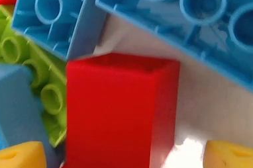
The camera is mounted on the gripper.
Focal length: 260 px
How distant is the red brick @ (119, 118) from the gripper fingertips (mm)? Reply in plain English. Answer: The red brick @ (119, 118) sits 19 mm from the gripper's fingertips.
